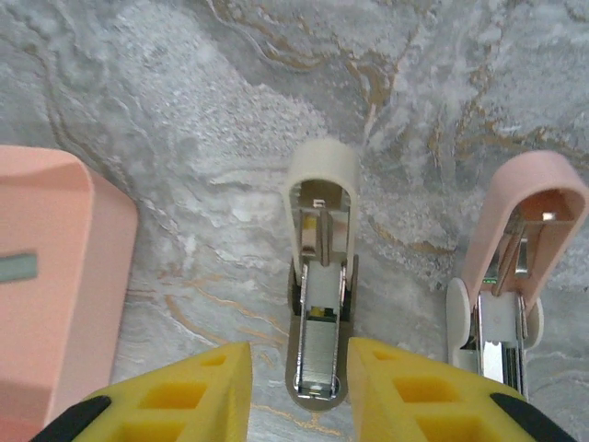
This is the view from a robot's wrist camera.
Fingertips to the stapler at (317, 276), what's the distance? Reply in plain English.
Distance from the fingertips to the stapler at (317, 276): 5.2 centimeters.

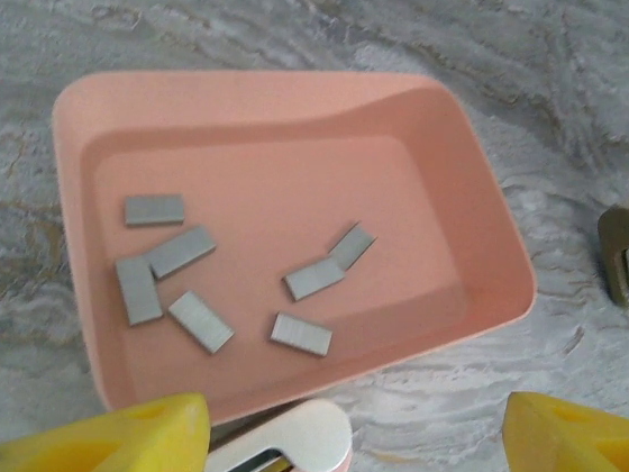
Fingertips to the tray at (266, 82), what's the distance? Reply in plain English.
Distance from the fingertips to the tray: 15.1 centimeters.

